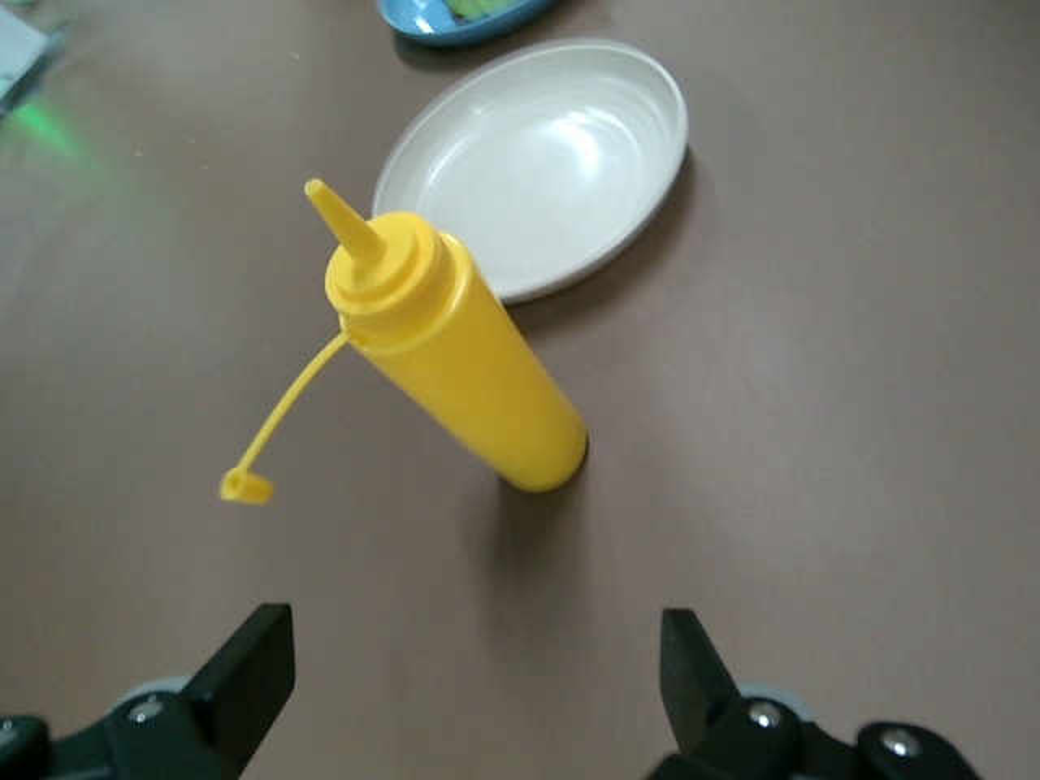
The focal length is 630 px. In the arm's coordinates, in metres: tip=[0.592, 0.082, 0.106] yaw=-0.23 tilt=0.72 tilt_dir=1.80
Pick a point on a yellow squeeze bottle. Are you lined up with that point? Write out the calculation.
Yellow squeeze bottle: at (407, 288)
Where the gripper would land if it went straight down: (593, 663)
Gap right in the picture: about -0.004 m
Gap up in the picture: about 0.080 m
Picture right, in the arm's axes = (cos(yaw), sin(yaw)) = (cos(-0.23), sin(-0.23)) = (0.974, -0.228)
Picture up, in the arm's axes = (-sin(yaw), cos(yaw)) = (0.228, 0.974)
Move = gap right * picture right + gap up * picture up = -0.004 * (0.974, -0.228) + 0.080 * (0.228, 0.974) = (0.014, 0.079) m
New position = tip + move = (0.592, 0.082) + (0.014, 0.079) = (0.606, 0.161) m
Distance to move = sqrt(0.014^2 + 0.079^2) = 0.080 m
Lined up (within 0.02 m)? 0.080 >= 0.02, so no
